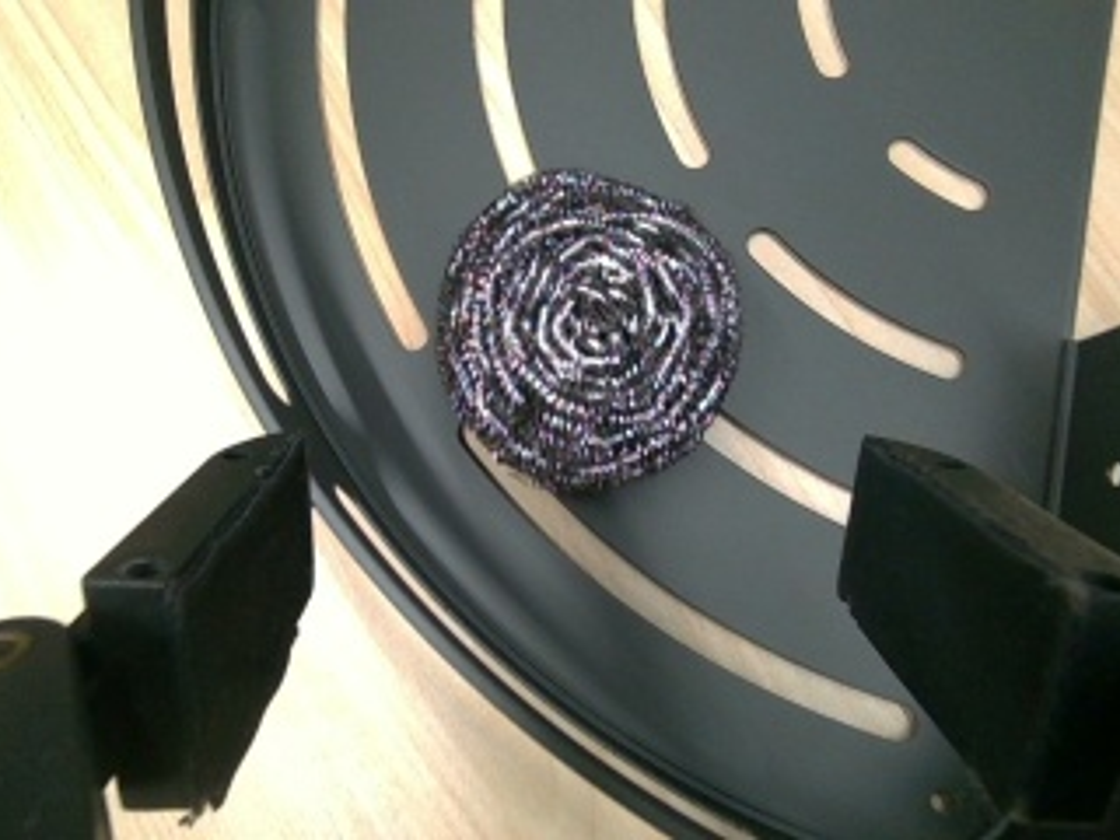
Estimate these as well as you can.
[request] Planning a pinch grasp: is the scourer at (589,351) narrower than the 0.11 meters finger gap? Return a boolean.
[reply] true
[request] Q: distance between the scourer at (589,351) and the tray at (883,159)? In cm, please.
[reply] 9.8 centimeters
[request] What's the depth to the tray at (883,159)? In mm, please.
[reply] 181 millimeters
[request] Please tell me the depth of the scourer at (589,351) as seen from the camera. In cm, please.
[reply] 14.1 centimeters
